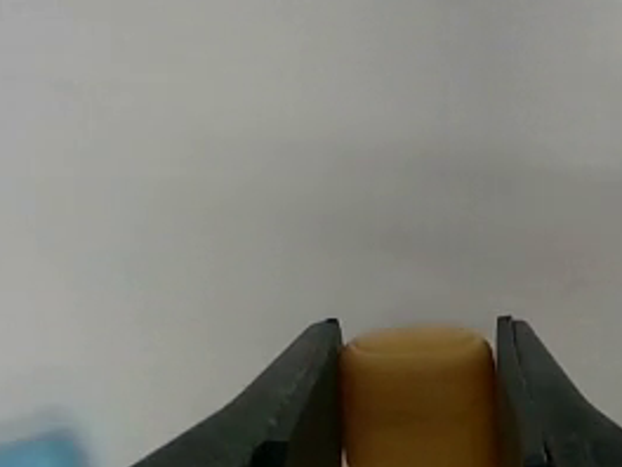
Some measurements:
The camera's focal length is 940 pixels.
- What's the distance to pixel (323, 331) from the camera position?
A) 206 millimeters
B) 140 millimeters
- B)
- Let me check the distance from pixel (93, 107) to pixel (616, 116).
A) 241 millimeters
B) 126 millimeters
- B)
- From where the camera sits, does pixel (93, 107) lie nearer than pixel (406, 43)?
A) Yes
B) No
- B)
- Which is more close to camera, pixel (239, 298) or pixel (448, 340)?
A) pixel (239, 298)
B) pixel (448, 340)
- B)
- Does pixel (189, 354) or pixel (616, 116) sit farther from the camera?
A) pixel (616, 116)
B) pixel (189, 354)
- B)
